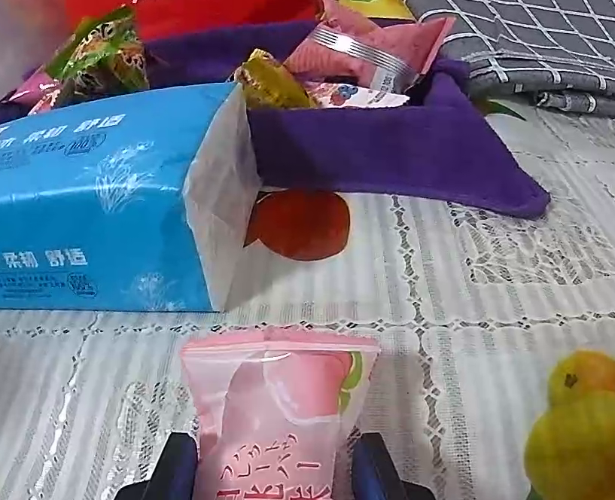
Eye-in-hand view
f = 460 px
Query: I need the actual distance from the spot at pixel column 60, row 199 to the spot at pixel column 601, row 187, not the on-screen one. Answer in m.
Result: 0.255m
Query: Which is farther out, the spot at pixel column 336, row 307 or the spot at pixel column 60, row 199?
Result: the spot at pixel column 336, row 307
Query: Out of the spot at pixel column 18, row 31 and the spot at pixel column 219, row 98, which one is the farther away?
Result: the spot at pixel column 18, row 31
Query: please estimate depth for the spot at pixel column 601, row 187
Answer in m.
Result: 0.217m
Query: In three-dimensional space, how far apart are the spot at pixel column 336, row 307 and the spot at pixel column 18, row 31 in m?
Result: 0.420m
